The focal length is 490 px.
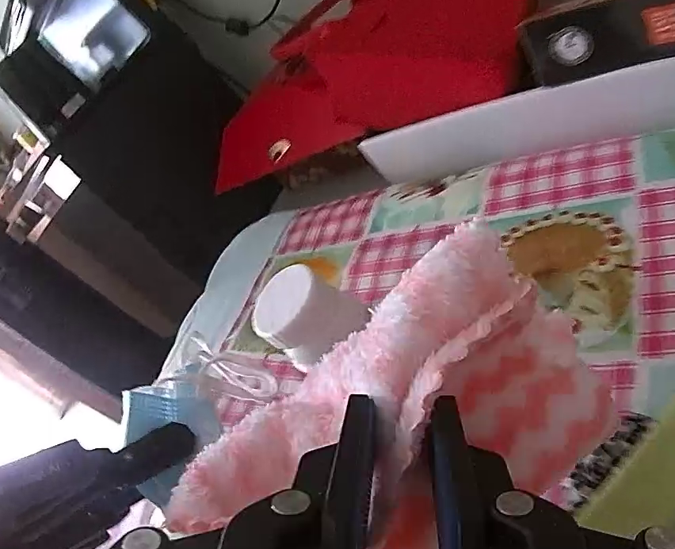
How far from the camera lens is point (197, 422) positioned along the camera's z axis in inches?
9.31

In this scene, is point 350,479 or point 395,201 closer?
point 350,479

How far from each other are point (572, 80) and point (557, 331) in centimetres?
30.6

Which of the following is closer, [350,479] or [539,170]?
[350,479]

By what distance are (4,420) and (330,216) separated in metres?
2.304

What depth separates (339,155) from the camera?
2.347ft

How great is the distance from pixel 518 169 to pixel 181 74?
60.5 cm

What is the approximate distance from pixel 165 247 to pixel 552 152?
1.916ft

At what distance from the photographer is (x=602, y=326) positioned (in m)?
0.249

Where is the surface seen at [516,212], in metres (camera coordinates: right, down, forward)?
(0.133, -0.047, 0.345)

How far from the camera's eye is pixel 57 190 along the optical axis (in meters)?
0.898

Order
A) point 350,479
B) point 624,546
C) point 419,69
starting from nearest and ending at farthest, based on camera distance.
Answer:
point 624,546 < point 350,479 < point 419,69

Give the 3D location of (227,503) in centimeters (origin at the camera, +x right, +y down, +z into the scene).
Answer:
(-3.3, 6.5, 12.7)

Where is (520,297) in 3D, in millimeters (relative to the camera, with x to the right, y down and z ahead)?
(52, 6, 131)

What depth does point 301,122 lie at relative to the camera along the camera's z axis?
60.8cm

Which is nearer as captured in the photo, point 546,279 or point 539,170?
point 546,279

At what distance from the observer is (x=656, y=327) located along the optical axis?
0.736 ft

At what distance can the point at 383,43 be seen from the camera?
42.2cm

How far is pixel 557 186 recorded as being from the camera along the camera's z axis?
330 millimetres

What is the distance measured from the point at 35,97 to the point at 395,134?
1.893 feet

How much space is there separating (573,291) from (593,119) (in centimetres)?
17.3

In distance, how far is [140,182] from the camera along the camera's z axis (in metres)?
0.697

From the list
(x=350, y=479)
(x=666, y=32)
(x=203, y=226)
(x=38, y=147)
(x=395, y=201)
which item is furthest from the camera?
(x=38, y=147)
